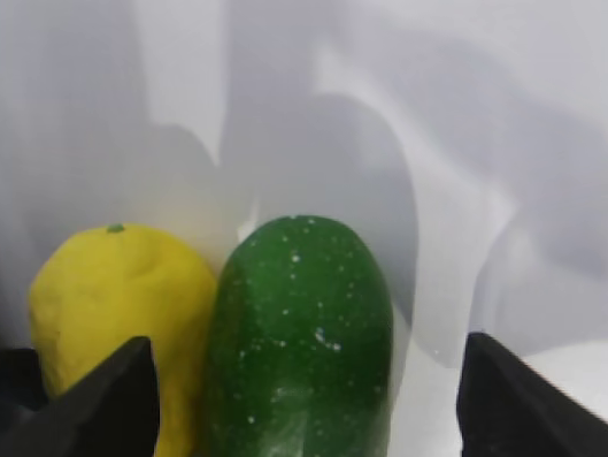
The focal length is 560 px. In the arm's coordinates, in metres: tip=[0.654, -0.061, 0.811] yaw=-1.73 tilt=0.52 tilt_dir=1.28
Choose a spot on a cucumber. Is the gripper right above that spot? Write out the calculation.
Cucumber: at (295, 402)
Spot straight below the gripper: (304, 373)
Gap right in the image ≈ 0.003 m
Gap up in the image ≈ 0.000 m
Image right, in the arm's axes = (cos(yaw), sin(yaw)) = (cos(-1.73), sin(-1.73)) = (-0.159, -0.987)
Image up, in the arm's axes = (-sin(yaw), cos(yaw)) = (0.987, -0.159)
Move = gap right × image right + gap up × image up = 0.003 × (-0.159, -0.987) + 0.000 × (0.987, -0.159) = (0.000, -0.003) m
New position = tip + move = (0.654, -0.061) + (0.000, -0.003) = (0.654, -0.064) m
Distance to move = √(0.000² + (-0.003)²) = 0.003 m
Lined up (within 0.02 m)? 0.003 < 0.02, so yes
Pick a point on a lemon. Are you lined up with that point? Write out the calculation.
Lemon: at (118, 282)
Spot straight below the gripper: (304, 373)
Gap right in the image ≈ -0.045 m
Gap up in the image ≈ 0.014 m
Image right, in the arm's axes = (cos(yaw), sin(yaw)) = (cos(-1.73), sin(-1.73)) = (-0.159, -0.987)
Image up, in the arm's axes = (-sin(yaw), cos(yaw)) = (0.987, -0.159)
Move = gap right × image right + gap up × image up = -0.045 × (-0.159, -0.987) + 0.014 × (0.987, -0.159) = (0.021, 0.042) m
New position = tip + move = (0.654, -0.061) + (0.021, 0.042) = (0.675, -0.019) m
Distance to move = √(0.021² + 0.042²) = 0.047 m
Lined up (within 0.02 m)? 0.047 ≥ 0.02, so no
